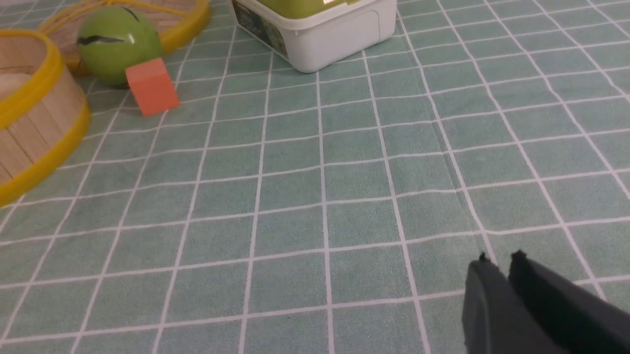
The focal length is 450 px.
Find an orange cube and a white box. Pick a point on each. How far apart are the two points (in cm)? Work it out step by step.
Orange cube: pixel (150, 85), depth ~ 40.9 cm
White box: pixel (320, 34), depth ~ 41.6 cm
Gap across the image ~ 16.2 cm
Depth gap = 41.6 - 40.9 = 0.7 cm
Straight-line distance = sqrt(gap across the image**2 + depth gap**2) = sqrt(16.2**2 + 0.7**2) = 16.2 cm
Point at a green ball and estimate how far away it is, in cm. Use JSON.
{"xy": [117, 44], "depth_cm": 42.6}
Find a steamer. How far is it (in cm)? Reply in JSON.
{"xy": [35, 128], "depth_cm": 36.3}
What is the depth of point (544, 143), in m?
0.324
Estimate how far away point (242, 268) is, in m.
0.280
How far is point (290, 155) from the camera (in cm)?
35.5
